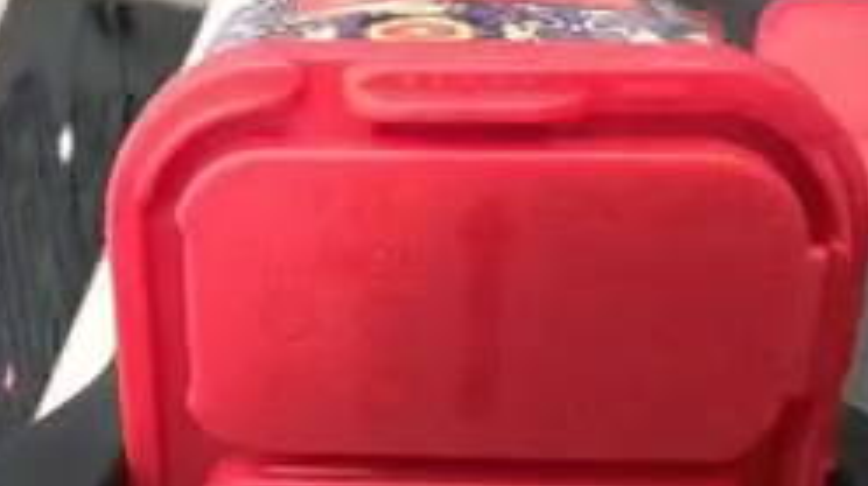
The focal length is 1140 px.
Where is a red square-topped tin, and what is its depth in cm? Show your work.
Pixel: (488, 452)
Edge pixels: (124, 423), (838, 423)
Size in pixels = 838 - 124 = 714 px
True size ≈ 4.7 cm
Distance = focal length * true size / size in pixels = 1140 * 4.7 / 714 = 7.5 cm
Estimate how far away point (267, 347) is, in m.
0.071
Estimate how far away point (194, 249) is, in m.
0.069
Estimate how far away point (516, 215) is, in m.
0.067
